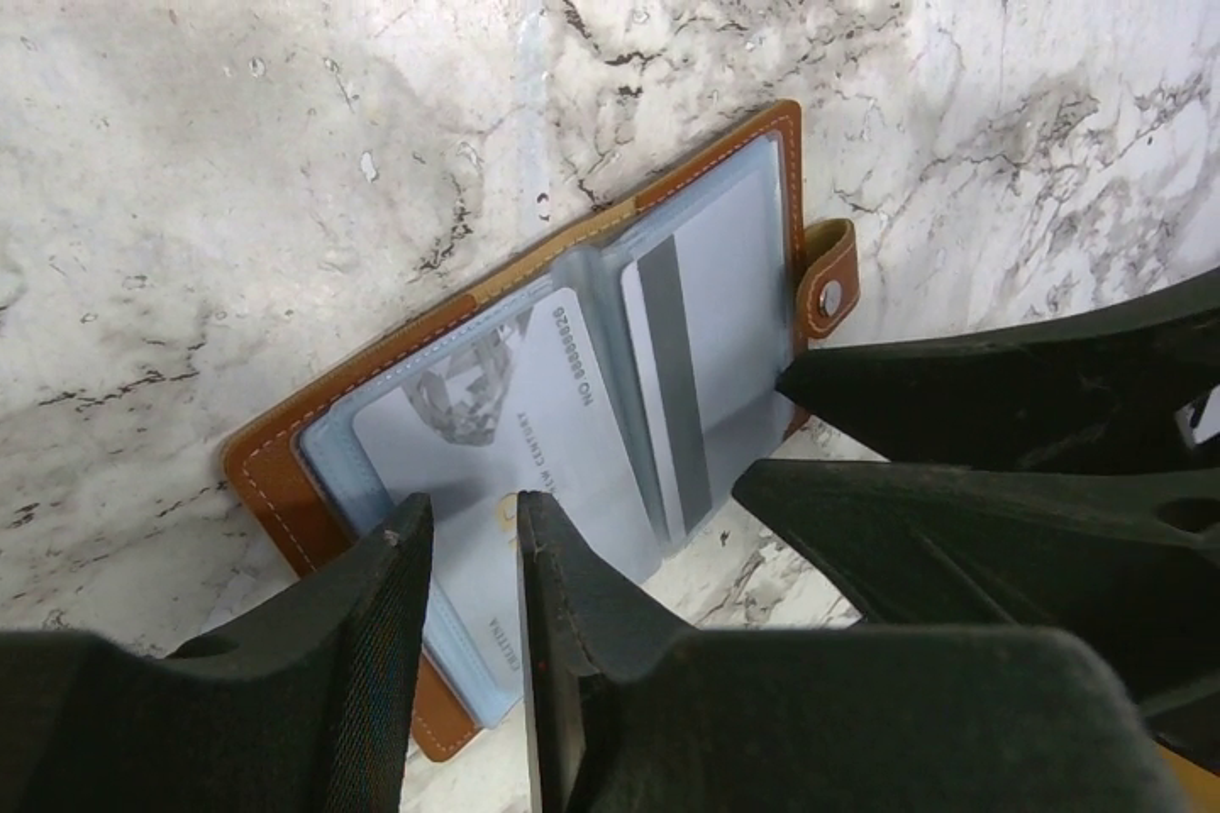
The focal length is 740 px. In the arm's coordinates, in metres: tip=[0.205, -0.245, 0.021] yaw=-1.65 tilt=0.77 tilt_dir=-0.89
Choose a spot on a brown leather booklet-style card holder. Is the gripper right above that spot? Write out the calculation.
Brown leather booklet-style card holder: at (275, 475)
Going straight down, the gripper lands at: (451, 491)
Gap right in the picture ≈ -0.036 m
Gap up in the picture ≈ 0.013 m
Picture right, in the arm's axes = (cos(yaw), sin(yaw)) = (cos(-1.65), sin(-1.65)) = (-0.079, -0.997)
Picture up, in the arm's axes = (-sin(yaw), cos(yaw)) = (0.997, -0.079)
Move = gap right * picture right + gap up * picture up = -0.036 * (-0.079, -0.997) + 0.013 * (0.997, -0.079) = (0.016, 0.035) m
Target = tip + move = (0.205, -0.245) + (0.016, 0.035) = (0.221, -0.210) m
Length of the move = sqrt(0.016^2 + 0.035^2) = 0.038 m
Lined up (within 0.02 m)? 0.038 >= 0.02, so no
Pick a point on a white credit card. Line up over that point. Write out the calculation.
White credit card: at (493, 427)
Going straight down, the gripper lands at: (451, 491)
Gap right in the picture ≈ 0.011 m
Gap up in the picture ≈ 0.012 m
Picture right, in the arm's axes = (cos(yaw), sin(yaw)) = (cos(-1.65), sin(-1.65)) = (-0.079, -0.997)
Picture up, in the arm's axes = (-sin(yaw), cos(yaw)) = (0.997, -0.079)
Move = gap right * picture right + gap up * picture up = 0.011 * (-0.079, -0.997) + 0.012 * (0.997, -0.079) = (0.011, -0.012) m
Target = tip + move = (0.205, -0.245) + (0.011, -0.012) = (0.216, -0.257) m
Length of the move = sqrt(0.011^2 + (-0.012)^2) = 0.016 m
Lined up before moving (within 0.02 m)? 0.016 < 0.02, so yes
